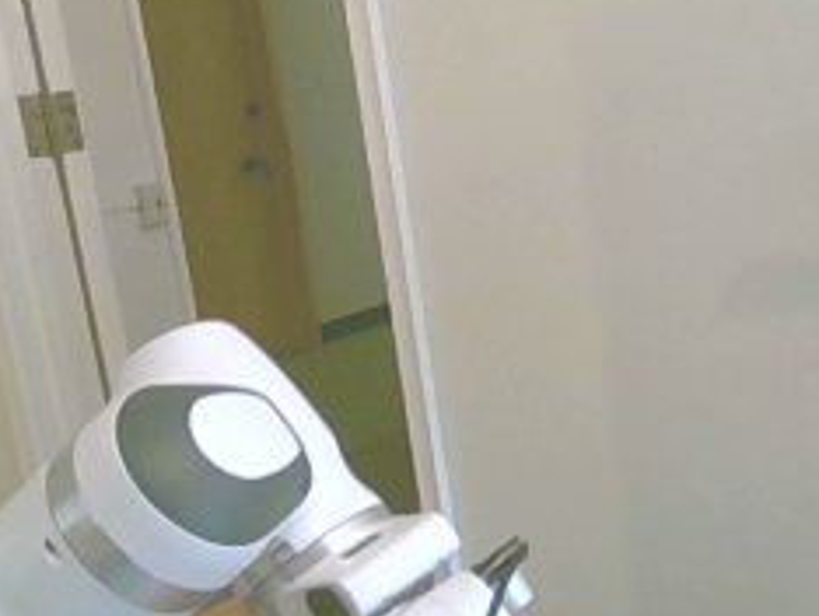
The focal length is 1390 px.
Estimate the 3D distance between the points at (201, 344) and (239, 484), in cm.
11.6
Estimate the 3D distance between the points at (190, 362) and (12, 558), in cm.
12.5
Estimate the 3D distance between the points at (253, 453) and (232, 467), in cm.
1.9
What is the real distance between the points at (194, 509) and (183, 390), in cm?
5.9
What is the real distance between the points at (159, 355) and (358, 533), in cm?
13.0
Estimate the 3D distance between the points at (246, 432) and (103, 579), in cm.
8.8
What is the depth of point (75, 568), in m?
0.593
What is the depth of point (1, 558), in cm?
61.2
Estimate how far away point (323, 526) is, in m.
0.665
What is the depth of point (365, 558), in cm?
63.7
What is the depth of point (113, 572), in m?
0.589
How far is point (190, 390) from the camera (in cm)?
60.9
